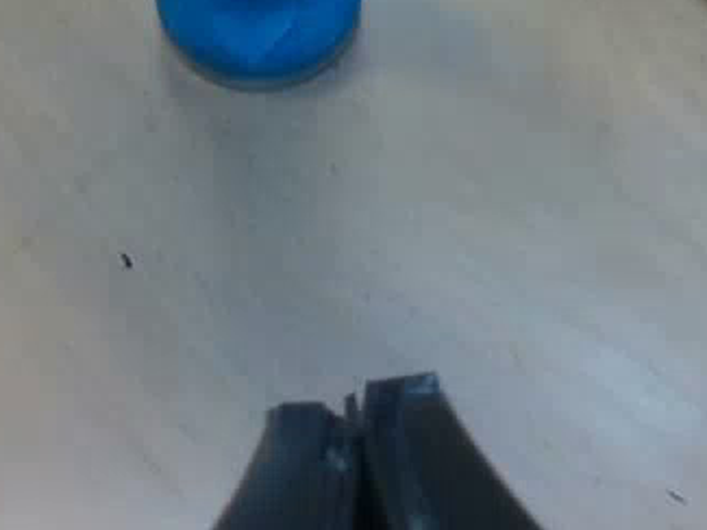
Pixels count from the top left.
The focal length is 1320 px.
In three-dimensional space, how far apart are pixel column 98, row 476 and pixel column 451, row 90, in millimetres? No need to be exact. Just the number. 123
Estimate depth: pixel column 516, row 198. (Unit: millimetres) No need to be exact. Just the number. 310
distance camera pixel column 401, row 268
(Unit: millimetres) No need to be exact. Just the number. 302
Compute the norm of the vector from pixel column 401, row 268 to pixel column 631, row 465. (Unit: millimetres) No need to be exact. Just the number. 66
